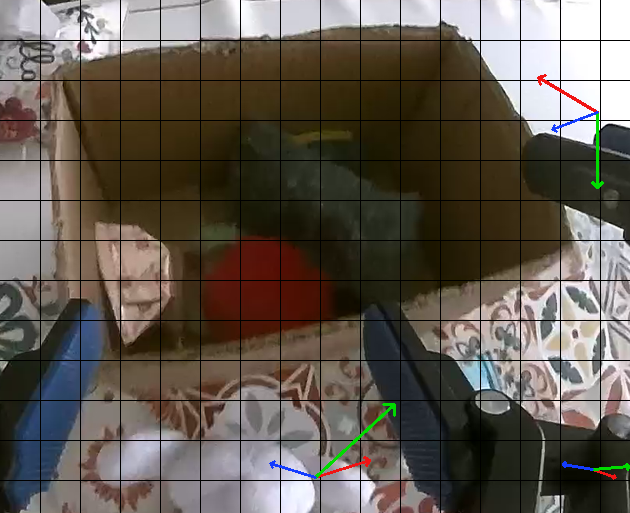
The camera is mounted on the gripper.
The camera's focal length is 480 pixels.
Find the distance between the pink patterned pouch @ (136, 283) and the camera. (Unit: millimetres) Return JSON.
{"value_mm": 243}
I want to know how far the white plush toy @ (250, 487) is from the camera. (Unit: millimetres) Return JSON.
{"value_mm": 217}
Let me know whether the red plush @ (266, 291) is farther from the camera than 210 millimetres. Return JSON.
{"value": true}
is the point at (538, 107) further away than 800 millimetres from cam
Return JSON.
{"value": false}
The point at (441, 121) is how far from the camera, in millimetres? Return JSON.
{"value_mm": 303}
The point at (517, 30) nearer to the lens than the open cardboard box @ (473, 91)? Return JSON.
{"value": false}
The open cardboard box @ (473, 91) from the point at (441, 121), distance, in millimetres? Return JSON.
{"value_mm": 42}
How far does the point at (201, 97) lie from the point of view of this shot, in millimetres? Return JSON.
{"value_mm": 247}
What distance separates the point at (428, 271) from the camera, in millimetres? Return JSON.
{"value_mm": 358}
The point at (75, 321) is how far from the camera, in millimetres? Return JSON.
{"value_mm": 102}
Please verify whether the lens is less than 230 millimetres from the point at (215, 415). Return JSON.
{"value": false}
